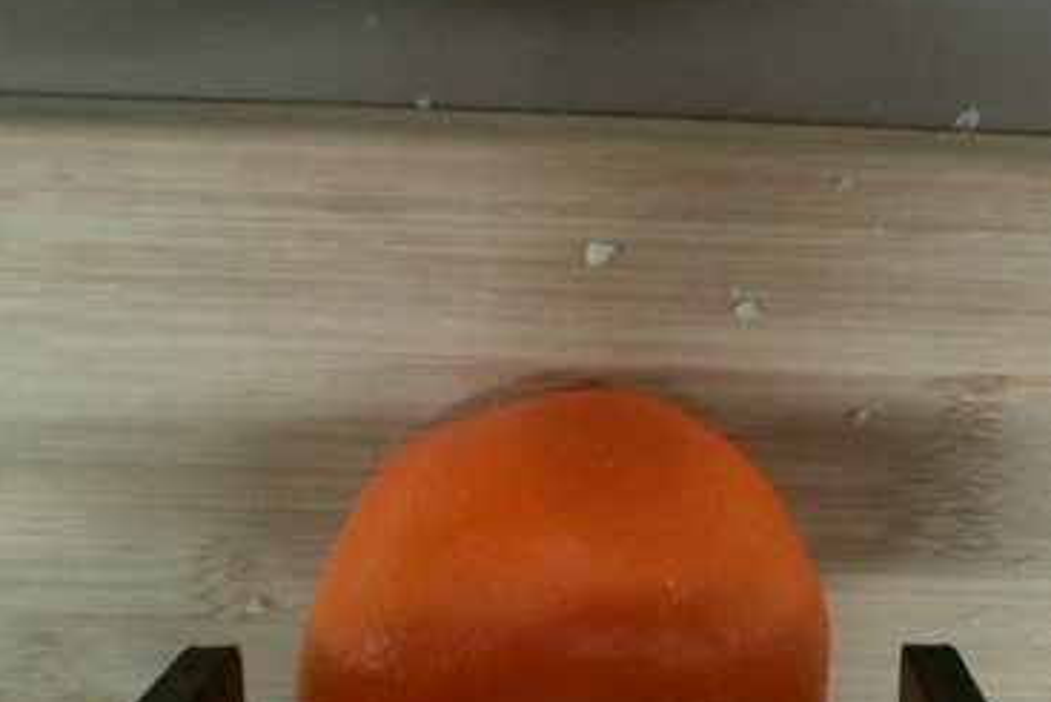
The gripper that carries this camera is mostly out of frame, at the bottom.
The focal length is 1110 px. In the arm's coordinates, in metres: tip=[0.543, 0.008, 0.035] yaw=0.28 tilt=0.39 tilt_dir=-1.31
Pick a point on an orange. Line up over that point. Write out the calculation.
Orange: pixel (562, 674)
Spot straight below the gripper: (575, 670)
Gap right in the image ≈ 0.001 m
Gap up in the image ≈ 0.026 m
Image right, in the arm's axes = (cos(yaw), sin(yaw)) = (cos(0.28), sin(0.28)) = (0.961, 0.276)
Image up, in the arm's axes = (-sin(yaw), cos(yaw)) = (-0.276, 0.961)
Move = gap right · image right + gap up · image up = 0.001 · (0.961, 0.276) + 0.026 · (-0.276, 0.961) = (-0.006, 0.025) m
Target = tip + move = (0.543, 0.008) + (-0.006, 0.025) = (0.537, 0.033) m
Length of the move = √((-0.006)² + 0.025²) = 0.026 m
Lined up already (within 0.02 m)? 0.026 ≥ 0.02, so no
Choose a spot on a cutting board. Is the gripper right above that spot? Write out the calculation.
Cutting board: pixel (1015, 365)
Spot straight below the gripper: (575, 670)
Gap right in the image ≈ 0.068 m
Gap up in the image ≈ 0.034 m
Image right, in the arm's axes = (cos(yaw), sin(yaw)) = (cos(0.28), sin(0.28)) = (0.961, 0.276)
Image up, in the arm's axes = (-sin(yaw), cos(yaw)) = (-0.276, 0.961)
Move = gap right · image right + gap up · image up = 0.068 · (0.961, 0.276) + 0.034 · (-0.276, 0.961) = (0.056, 0.051) m
Target = tip + move = (0.543, 0.008) + (0.056, 0.051) = (0.599, 0.059) m
Length of the move = √(0.056² + 0.051²) = 0.076 m
Lined up (within 0.02 m)? 0.076 ≥ 0.02, so no
